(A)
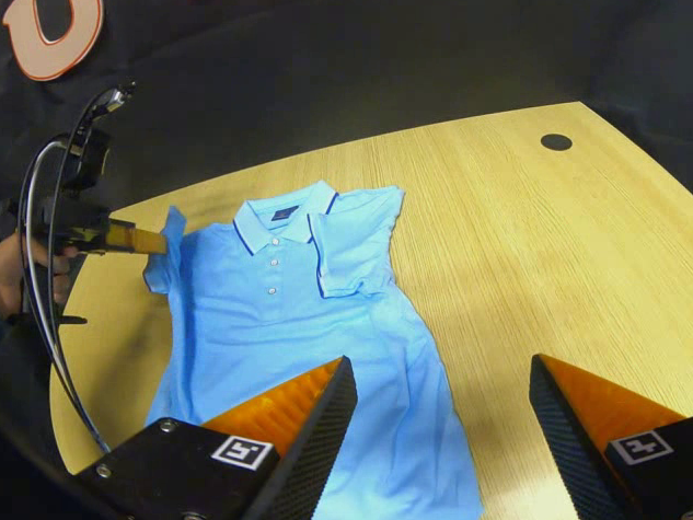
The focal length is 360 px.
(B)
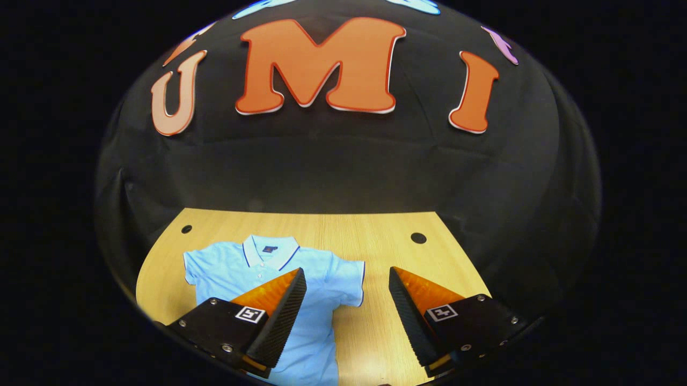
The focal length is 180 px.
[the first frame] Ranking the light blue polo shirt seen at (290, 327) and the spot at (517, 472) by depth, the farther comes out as the light blue polo shirt seen at (290, 327).
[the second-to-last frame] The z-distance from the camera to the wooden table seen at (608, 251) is 11.7 inches.
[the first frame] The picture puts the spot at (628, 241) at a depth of 11.5 inches.
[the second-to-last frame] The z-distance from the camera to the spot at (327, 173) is 21.7 inches.
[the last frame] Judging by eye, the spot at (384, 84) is 11.0 inches from the camera.
